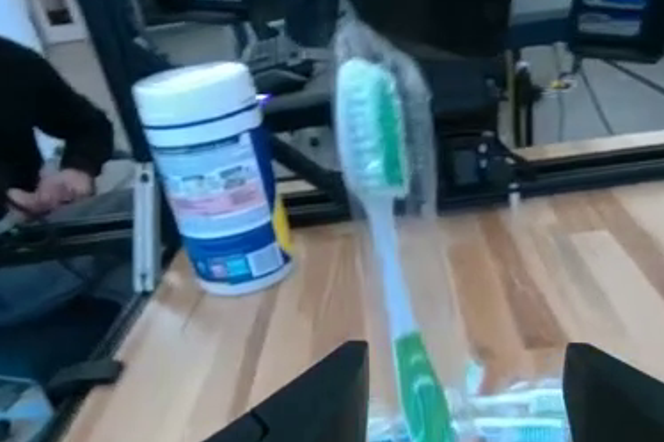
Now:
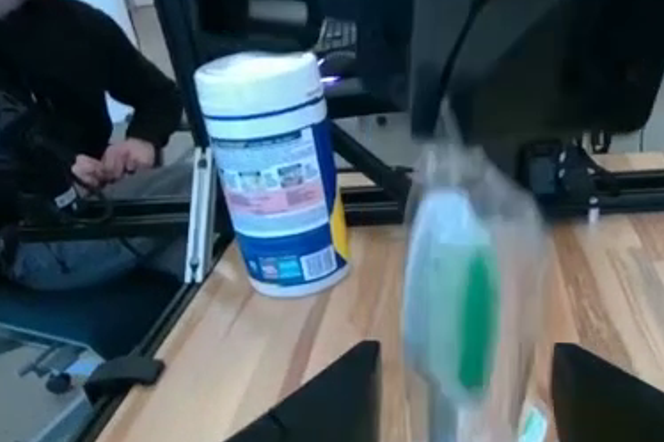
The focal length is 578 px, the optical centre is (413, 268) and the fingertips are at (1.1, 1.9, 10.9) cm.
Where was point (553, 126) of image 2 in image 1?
[432, 44]
